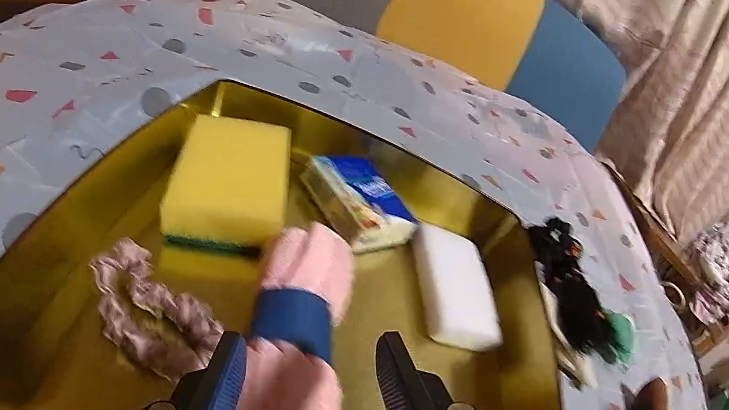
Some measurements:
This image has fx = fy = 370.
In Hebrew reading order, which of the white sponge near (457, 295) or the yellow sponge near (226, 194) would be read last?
the yellow sponge
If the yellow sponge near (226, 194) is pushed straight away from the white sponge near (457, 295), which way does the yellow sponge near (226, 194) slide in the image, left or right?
left
